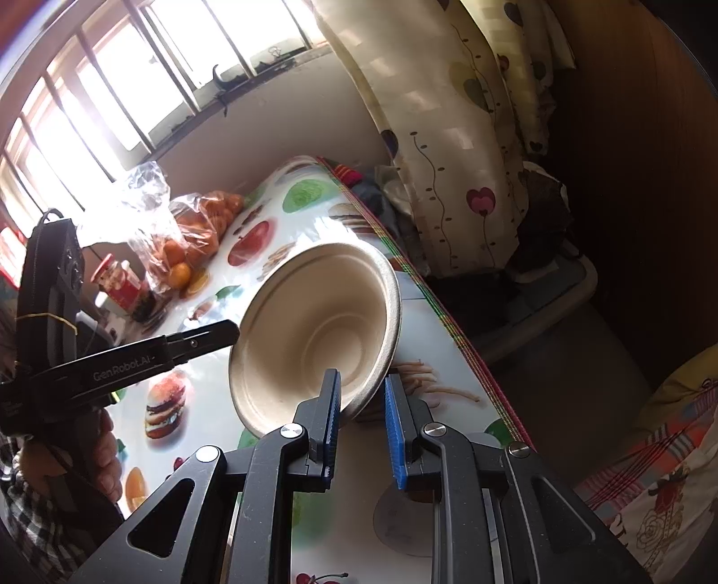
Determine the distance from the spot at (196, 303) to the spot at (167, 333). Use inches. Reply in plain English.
I'd say 2.7 inches.
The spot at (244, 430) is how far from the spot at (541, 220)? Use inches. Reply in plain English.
21.8 inches or so.
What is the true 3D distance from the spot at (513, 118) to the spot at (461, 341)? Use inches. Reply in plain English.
Just about 15.1 inches.
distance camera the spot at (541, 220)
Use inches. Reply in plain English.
Looks like 16.4 inches.
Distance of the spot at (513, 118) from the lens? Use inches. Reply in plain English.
Its depth is about 12.1 inches.
